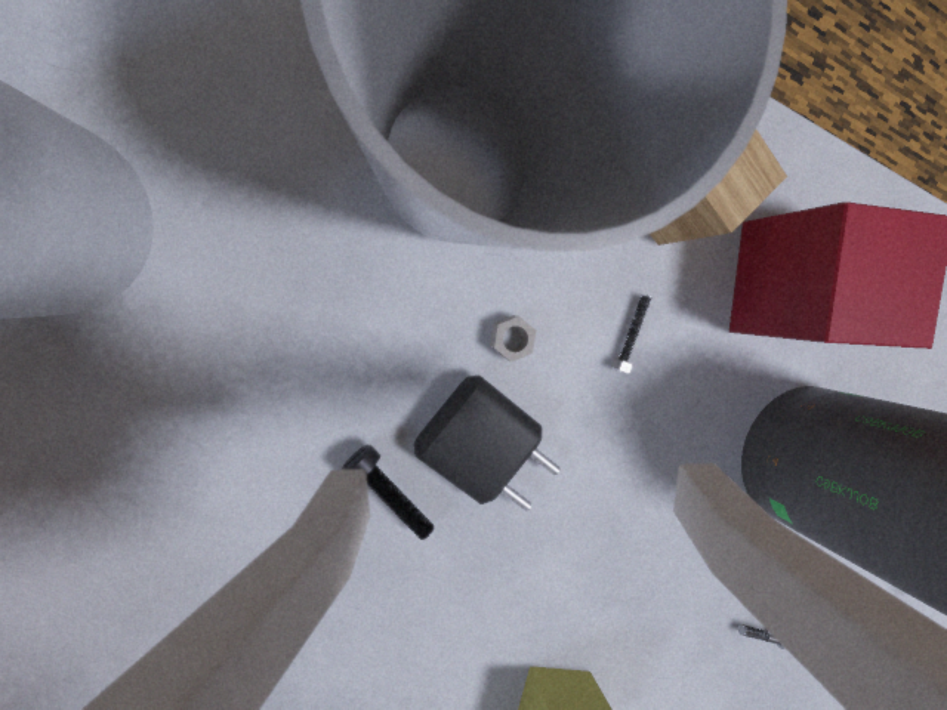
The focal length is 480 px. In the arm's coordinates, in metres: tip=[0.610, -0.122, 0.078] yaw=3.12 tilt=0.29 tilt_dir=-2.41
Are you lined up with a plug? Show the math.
Plug: at (481, 443)
Where the gripper would land: (474, 428)
Gap right in the image ≈ 0.003 m
Gap up in the image ≈ -0.006 m
Image right, in the arm's axes = (cos(yaw), sin(yaw)) = (cos(3.12), sin(3.12)) = (-1.000, 0.022)
Image up, in the arm's axes = (-sin(yaw), cos(yaw)) = (-0.022, -1.000)
Move = gap right × image right + gap up × image up = 0.003 × (-1.000, 0.022) + (-0.006) × (-0.022, -1.000) = (-0.003, 0.006) m
New position = tip + move = (0.610, -0.122) + (-0.003, 0.006) = (0.607, -0.116) m
Distance to move = √((-0.003)² + 0.006²) = 0.007 m
Lined up (within 0.02 m)? 0.007 < 0.02, so yes
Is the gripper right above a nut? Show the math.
Nut: at (524, 343)
Where the gripper would land: (474, 428)
Gap right in the image ≈ 0.024 m
Gap up in the image ≈ 0.031 m
Image right, in the arm's axes = (cos(yaw), sin(yaw)) = (cos(3.12), sin(3.12)) = (-1.000, 0.022)
Image up, in the arm's axes = (-sin(yaw), cos(yaw)) = (-0.022, -1.000)
Move = gap right × image right + gap up × image up = 0.024 × (-1.000, 0.022) + 0.031 × (-0.022, -1.000) = (-0.025, -0.030) m
New position = tip + move = (0.610, -0.122) + (-0.025, -0.030) = (0.585, -0.152) m
Distance to move = √((-0.025)² + (-0.030)²) = 0.039 m
Lined up (within 0.02 m)? 0.039 ≥ 0.02, so no
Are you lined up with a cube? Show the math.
Cube: at (842, 275)
Where the gripper would land: (474, 428)
Gap right in the image ≈ 0.127 m
Gap up in the image ≈ 0.055 m
Image right, in the arm's axes = (cos(yaw), sin(yaw)) = (cos(3.12), sin(3.12)) = (-1.000, 0.022)
Image up, in the arm's axes = (-sin(yaw), cos(yaw)) = (-0.022, -1.000)
Move = gap right × image right + gap up × image up = 0.127 × (-1.000, 0.022) + 0.055 × (-0.022, -1.000) = (-0.128, -0.052) m
New position = tip + move = (0.610, -0.122) + (-0.128, -0.052) = (0.482, -0.174) m
Distance to move = √((-0.128)² + (-0.052)²) = 0.138 m
Lined up (within 0.02 m)? 0.138 ≥ 0.02, so no
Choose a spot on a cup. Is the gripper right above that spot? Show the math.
Cup: at (548, 108)
Where the gripper would land: (474, 428)
Gap right in the image ≈ 0.027 m
Gap up in the image ≈ 0.114 m
Image right, in the arm's axes = (cos(yaw), sin(yaw)) = (cos(3.12), sin(3.12)) = (-1.000, 0.022)
Image up, in the arm's axes = (-sin(yaw), cos(yaw)) = (-0.022, -1.000)
Move = gap right × image right + gap up × image up = 0.027 × (-1.000, 0.022) + 0.114 × (-0.022, -1.000) = (-0.030, -0.113) m
New position = tip + move = (0.610, -0.122) + (-0.030, -0.113) = (0.580, -0.235) m
Distance to move = √((-0.030)² + (-0.113)²) = 0.117 m
Lined up (within 0.02 m)? 0.117 ≥ 0.02, so no
